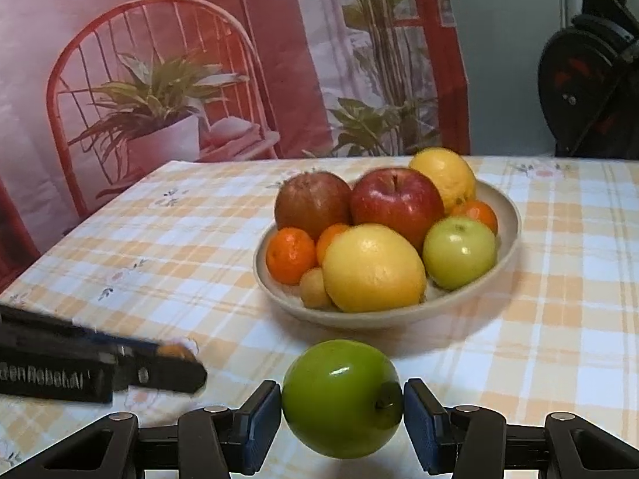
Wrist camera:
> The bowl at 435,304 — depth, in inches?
9.3in
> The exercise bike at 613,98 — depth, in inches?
38.3in
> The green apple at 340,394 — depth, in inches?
5.0in
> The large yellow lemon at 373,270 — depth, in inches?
9.6in
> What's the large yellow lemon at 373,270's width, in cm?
5.8cm
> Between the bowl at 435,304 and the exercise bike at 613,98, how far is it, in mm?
1160mm
